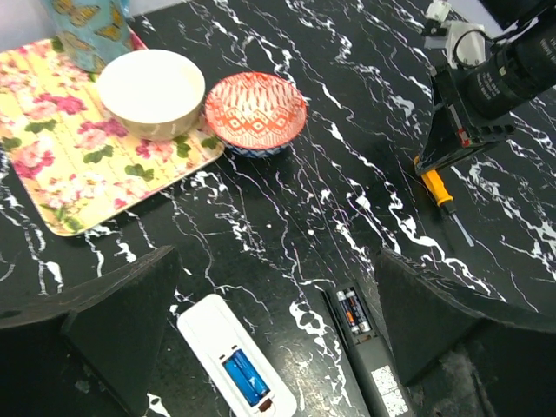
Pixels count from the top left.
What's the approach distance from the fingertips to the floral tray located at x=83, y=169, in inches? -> approximately 8.2in
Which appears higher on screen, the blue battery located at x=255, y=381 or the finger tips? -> the finger tips
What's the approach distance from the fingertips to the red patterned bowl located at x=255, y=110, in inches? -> approximately 12.1in
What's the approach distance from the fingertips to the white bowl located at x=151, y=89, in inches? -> approximately 10.5in
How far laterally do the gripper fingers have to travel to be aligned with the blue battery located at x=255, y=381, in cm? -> left: 1.9cm
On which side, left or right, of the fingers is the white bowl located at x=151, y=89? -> left
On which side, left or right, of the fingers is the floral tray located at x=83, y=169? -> left
